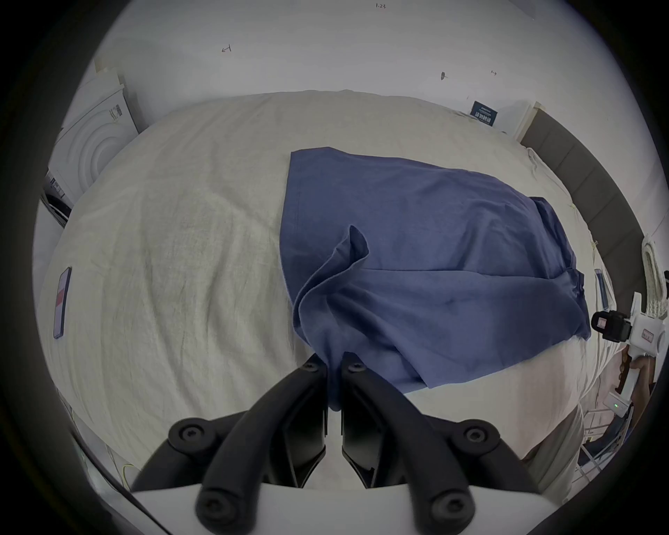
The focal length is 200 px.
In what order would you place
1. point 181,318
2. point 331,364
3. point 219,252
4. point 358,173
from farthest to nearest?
point 358,173 > point 219,252 > point 181,318 > point 331,364

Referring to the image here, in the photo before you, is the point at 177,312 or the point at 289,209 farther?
the point at 289,209

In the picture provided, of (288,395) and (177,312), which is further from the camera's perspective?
(177,312)

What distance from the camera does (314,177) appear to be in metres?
0.273

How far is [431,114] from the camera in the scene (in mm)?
531

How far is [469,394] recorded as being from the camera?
0.508 feet

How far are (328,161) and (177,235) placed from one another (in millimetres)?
256

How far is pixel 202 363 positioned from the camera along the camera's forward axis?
152mm

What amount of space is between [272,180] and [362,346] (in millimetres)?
254

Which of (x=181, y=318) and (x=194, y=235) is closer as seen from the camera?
(x=181, y=318)

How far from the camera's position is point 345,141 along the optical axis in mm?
335

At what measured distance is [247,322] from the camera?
0.177m

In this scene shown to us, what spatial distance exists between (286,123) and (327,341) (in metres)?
0.473

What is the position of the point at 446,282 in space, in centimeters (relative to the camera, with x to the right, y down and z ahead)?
(12.5, 1.6, 19.8)

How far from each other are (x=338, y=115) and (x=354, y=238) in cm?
42.2

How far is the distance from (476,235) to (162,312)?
426 mm

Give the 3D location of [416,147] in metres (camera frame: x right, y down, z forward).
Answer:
(0.177, -0.263, 0.355)

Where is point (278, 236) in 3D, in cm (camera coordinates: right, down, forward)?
(-6.6, -3.7, 22.3)

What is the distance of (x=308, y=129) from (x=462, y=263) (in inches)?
15.56

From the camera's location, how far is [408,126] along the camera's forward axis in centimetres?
42.1

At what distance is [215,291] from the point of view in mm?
187

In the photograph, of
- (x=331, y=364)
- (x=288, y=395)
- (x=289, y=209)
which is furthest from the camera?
(x=289, y=209)

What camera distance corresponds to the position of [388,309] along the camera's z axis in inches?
7.28
